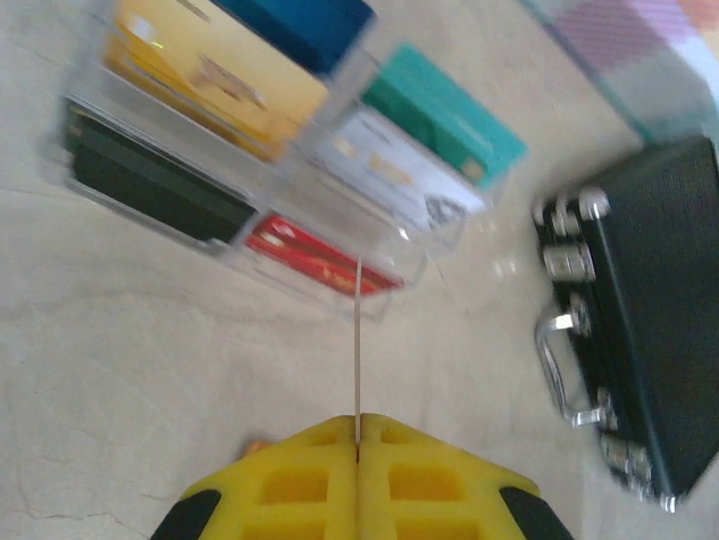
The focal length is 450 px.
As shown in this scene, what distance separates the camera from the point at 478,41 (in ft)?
1.219

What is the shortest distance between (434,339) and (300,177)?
6.76 inches

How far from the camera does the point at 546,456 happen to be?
0.405 metres

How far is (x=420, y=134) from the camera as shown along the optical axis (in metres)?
0.225

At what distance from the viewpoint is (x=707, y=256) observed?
0.422 meters

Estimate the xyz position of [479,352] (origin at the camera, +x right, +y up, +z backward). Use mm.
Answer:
(98, -68, -365)

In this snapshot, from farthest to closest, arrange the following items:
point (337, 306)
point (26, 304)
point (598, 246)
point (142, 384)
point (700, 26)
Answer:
1. point (700, 26)
2. point (598, 246)
3. point (337, 306)
4. point (142, 384)
5. point (26, 304)

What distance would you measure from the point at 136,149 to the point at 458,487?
19.2 cm

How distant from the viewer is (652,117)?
49.2cm

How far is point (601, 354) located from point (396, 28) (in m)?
0.317

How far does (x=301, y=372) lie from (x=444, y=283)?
0.132 meters

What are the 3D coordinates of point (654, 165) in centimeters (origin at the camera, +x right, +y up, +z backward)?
(25.3, 9.0, -38.2)

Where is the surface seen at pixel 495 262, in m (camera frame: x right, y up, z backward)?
(0.114, 0.007, -0.376)

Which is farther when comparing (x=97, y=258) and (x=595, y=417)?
(x=595, y=417)

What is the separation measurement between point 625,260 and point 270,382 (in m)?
0.291

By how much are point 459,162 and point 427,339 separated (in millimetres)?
150

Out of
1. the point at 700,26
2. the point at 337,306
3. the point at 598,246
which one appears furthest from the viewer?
the point at 700,26

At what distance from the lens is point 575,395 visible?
42.1 cm

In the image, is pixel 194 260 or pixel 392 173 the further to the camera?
pixel 194 260

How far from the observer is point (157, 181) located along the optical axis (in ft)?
0.689

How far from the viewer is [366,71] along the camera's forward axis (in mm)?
205

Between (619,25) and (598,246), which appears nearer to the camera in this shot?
(598,246)

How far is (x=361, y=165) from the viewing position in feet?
0.758
